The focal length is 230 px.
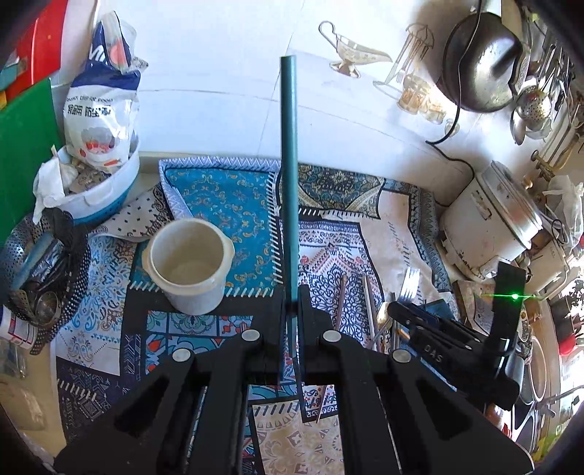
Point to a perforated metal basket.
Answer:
[40, 278]

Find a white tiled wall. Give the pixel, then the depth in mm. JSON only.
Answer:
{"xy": [219, 55], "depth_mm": 243}

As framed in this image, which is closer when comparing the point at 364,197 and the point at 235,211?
the point at 235,211

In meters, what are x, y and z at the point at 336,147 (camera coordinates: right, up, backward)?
(0.087, 0.173, -0.412)

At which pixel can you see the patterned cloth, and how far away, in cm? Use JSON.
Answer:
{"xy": [234, 205], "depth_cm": 39.2}

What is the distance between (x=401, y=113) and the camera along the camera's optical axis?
1.147ft

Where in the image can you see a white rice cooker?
[489, 227]

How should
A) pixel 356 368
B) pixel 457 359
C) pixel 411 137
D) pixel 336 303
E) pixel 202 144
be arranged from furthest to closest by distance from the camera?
1. pixel 411 137
2. pixel 202 144
3. pixel 336 303
4. pixel 457 359
5. pixel 356 368

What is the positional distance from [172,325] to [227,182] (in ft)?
0.928

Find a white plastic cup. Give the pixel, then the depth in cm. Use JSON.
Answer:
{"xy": [190, 265], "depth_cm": 28.6}

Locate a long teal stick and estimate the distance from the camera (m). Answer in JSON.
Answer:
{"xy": [289, 175], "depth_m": 0.083}

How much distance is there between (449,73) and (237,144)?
0.414 meters

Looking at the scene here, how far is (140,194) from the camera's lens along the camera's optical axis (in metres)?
0.327

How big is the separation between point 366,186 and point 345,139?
0.129 metres

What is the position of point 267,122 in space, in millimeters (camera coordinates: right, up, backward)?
(-43, 197, -356)

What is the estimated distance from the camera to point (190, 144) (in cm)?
36.2

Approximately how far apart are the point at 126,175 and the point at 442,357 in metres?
0.425

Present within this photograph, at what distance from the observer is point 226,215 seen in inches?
14.69

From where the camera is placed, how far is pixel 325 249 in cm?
39.2

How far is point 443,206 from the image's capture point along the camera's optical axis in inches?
22.14

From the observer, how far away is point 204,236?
0.246 meters

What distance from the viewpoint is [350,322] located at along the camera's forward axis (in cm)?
31.9

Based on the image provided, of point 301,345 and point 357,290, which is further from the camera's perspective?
point 357,290
